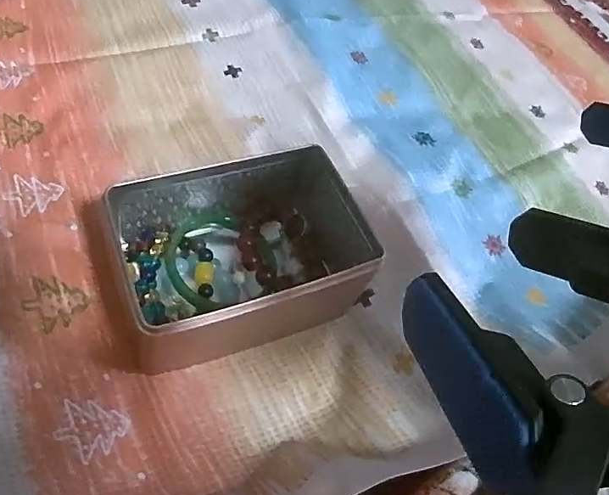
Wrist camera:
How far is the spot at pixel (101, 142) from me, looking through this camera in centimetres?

36.1 cm.

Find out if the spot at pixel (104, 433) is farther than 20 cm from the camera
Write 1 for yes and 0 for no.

1

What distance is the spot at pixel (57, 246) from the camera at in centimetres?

Maybe 30.5 cm.

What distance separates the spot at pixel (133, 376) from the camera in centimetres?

Roughly 28.3 cm from the viewpoint.

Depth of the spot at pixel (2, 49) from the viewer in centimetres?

37.7 cm from the camera.

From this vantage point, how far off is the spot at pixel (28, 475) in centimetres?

22.9 cm or so.

